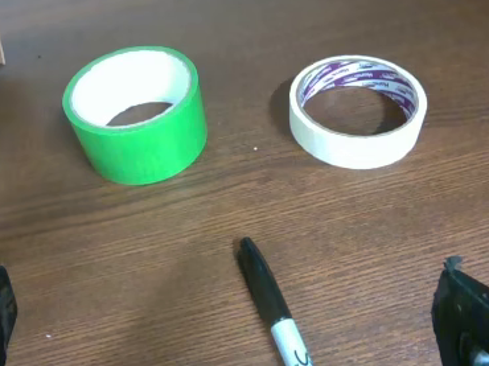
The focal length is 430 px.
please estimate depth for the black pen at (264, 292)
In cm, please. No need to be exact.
22 cm
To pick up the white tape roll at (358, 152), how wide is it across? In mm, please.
86 mm
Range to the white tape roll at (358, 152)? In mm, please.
269 mm
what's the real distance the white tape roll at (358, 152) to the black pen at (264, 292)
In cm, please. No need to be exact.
11 cm
